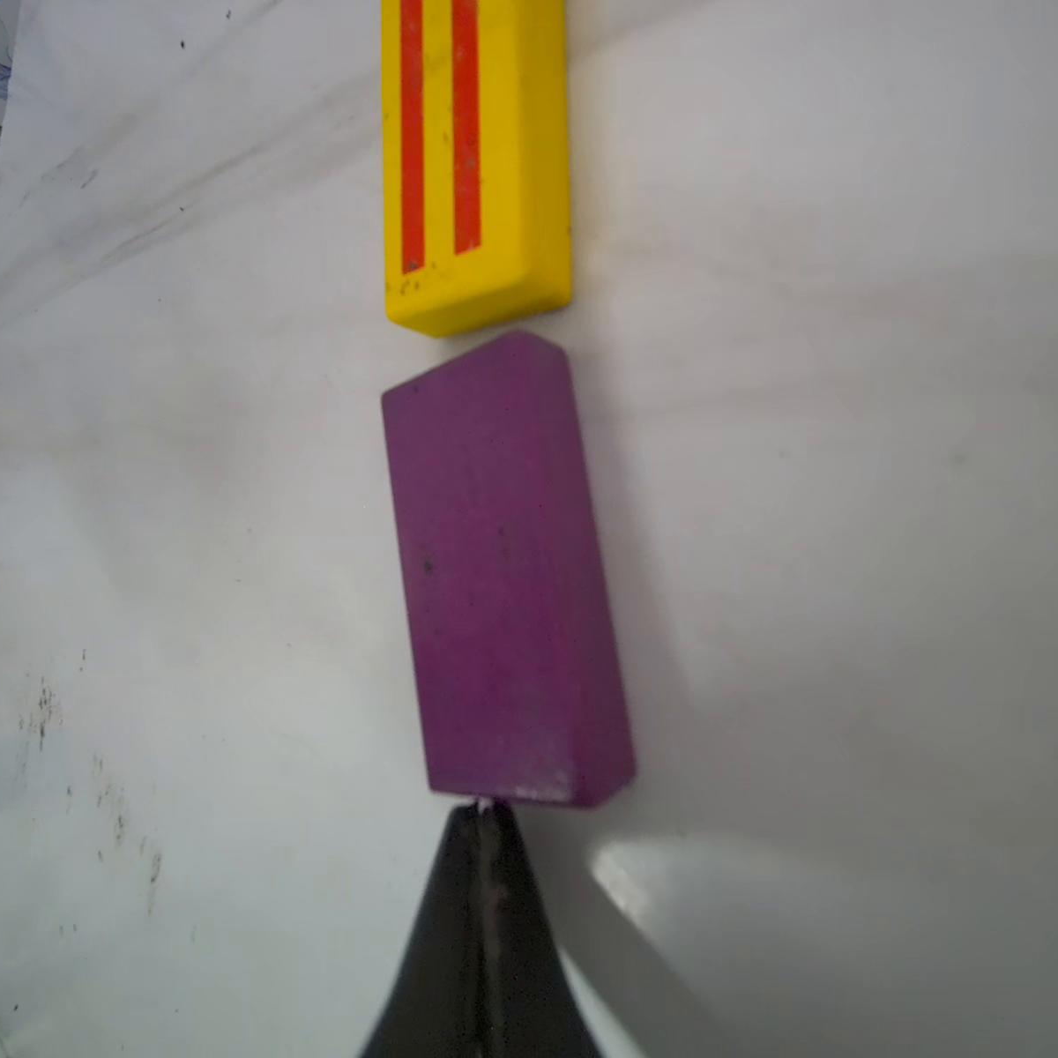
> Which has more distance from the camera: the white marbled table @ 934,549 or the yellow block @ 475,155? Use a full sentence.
Given the yellow block @ 475,155 and the white marbled table @ 934,549, the farther one from the lens is the yellow block.
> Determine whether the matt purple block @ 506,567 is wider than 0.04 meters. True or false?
False.
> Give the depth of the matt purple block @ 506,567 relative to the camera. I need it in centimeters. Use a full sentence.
In camera coordinates, the matt purple block @ 506,567 has a depth of 7.8 centimeters.
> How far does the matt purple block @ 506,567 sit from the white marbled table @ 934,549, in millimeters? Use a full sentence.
The segment joining the white marbled table @ 934,549 and the matt purple block @ 506,567 has a length of 47 millimeters.
